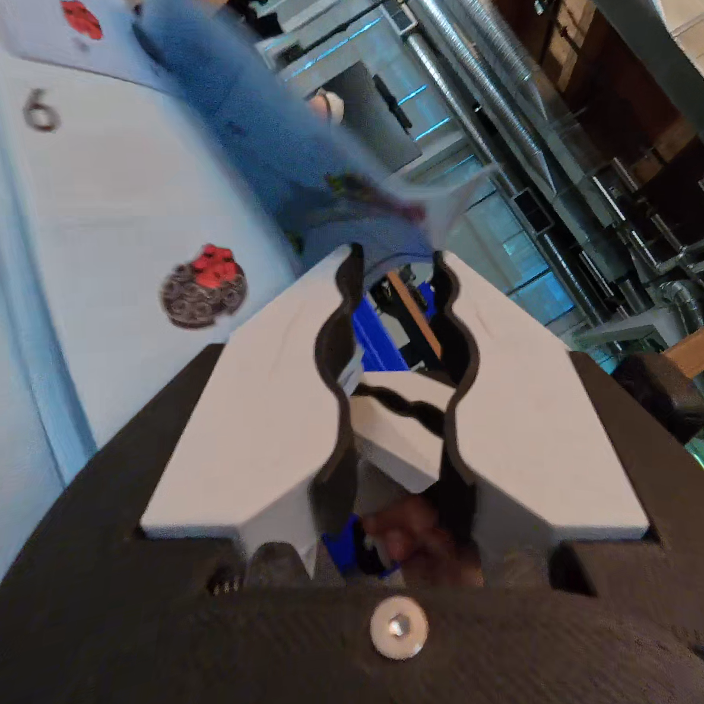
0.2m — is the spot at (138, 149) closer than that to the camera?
Yes
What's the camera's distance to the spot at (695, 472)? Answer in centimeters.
Approx. 6.7cm
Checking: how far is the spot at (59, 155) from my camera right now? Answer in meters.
Approx. 0.131m
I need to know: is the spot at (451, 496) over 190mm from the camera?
No
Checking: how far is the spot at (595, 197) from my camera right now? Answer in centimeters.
Approx. 435.4cm
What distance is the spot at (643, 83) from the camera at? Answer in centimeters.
Approx. 341.9cm
